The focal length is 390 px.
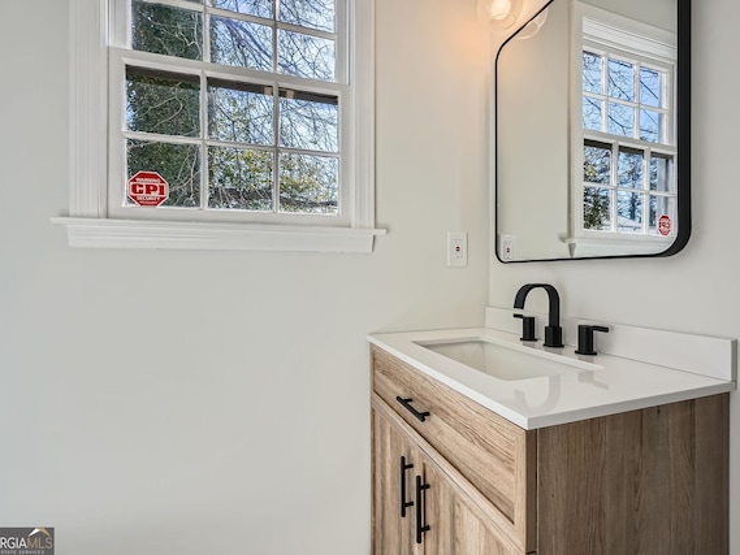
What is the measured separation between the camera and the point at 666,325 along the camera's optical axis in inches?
35.6

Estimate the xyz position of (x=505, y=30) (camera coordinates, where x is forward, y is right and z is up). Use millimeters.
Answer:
(1446, 517, 942)

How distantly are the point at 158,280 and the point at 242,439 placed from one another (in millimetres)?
596

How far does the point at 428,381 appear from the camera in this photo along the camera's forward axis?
965mm

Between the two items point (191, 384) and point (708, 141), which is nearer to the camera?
point (708, 141)

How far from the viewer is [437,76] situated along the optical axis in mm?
1491

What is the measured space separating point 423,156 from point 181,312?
1018mm

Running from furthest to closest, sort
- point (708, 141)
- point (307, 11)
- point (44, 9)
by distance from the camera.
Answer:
1. point (307, 11)
2. point (44, 9)
3. point (708, 141)

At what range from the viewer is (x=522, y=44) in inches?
53.2

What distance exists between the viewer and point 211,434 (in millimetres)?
1298

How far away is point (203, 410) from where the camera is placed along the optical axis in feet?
4.24

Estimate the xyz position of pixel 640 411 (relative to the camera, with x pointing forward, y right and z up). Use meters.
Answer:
(0.70, 0.51, -0.25)

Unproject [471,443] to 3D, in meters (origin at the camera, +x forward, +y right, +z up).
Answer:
(0.78, 0.21, -0.34)

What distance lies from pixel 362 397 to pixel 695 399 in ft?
3.24

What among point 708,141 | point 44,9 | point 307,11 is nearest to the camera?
point 708,141

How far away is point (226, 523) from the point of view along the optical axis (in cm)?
131

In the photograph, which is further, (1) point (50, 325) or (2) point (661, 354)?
(1) point (50, 325)

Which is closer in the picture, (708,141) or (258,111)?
(708,141)

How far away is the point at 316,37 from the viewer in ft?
4.66

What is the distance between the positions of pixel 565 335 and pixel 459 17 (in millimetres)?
1291

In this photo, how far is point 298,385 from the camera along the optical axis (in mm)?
1374

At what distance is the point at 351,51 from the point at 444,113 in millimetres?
411

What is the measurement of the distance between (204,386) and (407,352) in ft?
2.27
